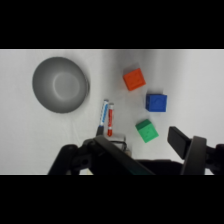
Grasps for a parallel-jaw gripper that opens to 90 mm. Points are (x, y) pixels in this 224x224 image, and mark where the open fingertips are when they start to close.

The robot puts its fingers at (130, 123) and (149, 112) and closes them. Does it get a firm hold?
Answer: No

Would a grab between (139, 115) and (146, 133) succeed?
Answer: No

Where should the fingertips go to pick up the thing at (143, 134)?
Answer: [[137, 135], [155, 124]]

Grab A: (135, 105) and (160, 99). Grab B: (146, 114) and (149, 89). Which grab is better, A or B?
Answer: B

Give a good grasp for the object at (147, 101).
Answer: [[153, 113], [156, 91]]

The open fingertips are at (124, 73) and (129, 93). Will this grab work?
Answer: Yes

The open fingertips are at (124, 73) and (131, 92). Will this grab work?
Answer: Yes

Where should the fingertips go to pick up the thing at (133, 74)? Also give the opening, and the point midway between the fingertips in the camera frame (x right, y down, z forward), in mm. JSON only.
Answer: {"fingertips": [[123, 85], [144, 75]], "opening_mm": 76, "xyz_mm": [71, -111, 406]}

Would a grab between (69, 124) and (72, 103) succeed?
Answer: No

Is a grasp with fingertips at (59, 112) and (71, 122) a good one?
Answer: No

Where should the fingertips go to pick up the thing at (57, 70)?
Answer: [[61, 55], [62, 73]]

